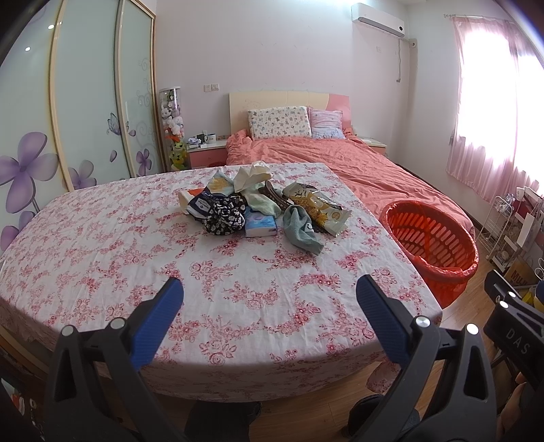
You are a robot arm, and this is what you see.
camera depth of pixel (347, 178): 125.1 cm
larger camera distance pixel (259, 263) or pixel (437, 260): pixel (437, 260)
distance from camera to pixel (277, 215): 39.2 cm
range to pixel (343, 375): 27.4 cm
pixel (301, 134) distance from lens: 209.9 cm
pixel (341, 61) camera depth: 193.3 cm
